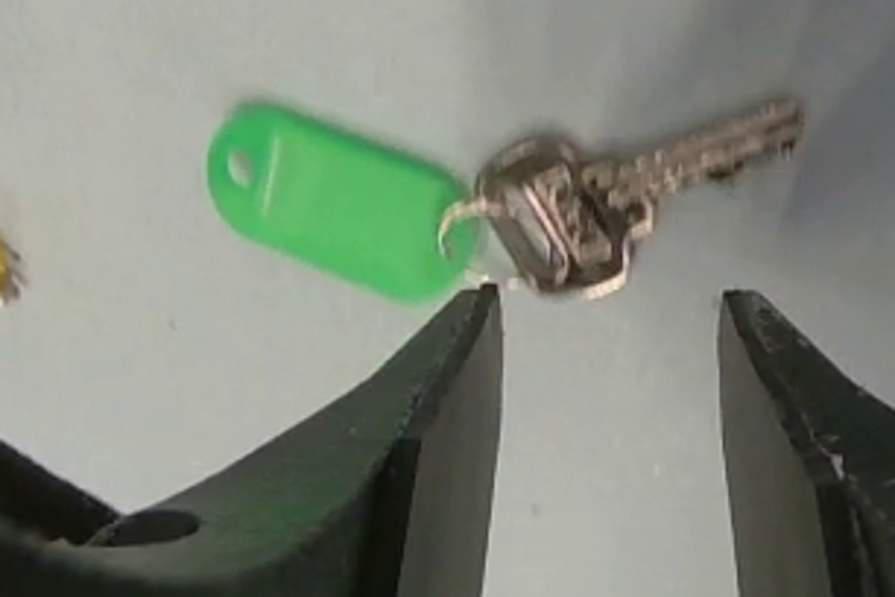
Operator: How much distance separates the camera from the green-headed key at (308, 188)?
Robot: Looks like 186 mm.
